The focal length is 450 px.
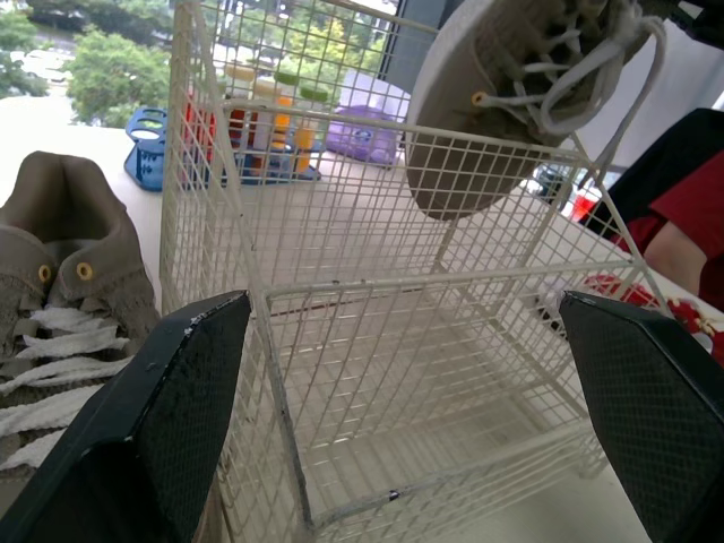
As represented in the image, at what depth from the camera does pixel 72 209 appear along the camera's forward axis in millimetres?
227

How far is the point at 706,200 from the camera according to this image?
2.648 feet

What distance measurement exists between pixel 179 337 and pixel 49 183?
0.647 feet

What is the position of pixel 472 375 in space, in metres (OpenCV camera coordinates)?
(0.080, 0.080, 0.338)

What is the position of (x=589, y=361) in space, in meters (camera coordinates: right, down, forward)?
(0.045, 0.019, 0.090)

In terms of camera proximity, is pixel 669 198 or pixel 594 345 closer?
pixel 594 345

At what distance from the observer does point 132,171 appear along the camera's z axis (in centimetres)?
42.1

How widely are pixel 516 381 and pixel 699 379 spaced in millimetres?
302

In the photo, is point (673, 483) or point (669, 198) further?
point (669, 198)

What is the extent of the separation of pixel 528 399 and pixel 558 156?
0.18 metres

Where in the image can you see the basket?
[373, 341]

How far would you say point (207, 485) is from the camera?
0.241 ft

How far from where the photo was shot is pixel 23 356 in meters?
0.17

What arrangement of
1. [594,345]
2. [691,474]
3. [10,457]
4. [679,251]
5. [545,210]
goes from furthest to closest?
[679,251], [545,210], [10,457], [594,345], [691,474]

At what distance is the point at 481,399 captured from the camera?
32.1 centimetres

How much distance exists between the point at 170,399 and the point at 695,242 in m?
0.99

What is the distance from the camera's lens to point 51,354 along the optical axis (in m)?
0.17

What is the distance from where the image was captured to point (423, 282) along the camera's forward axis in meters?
0.17
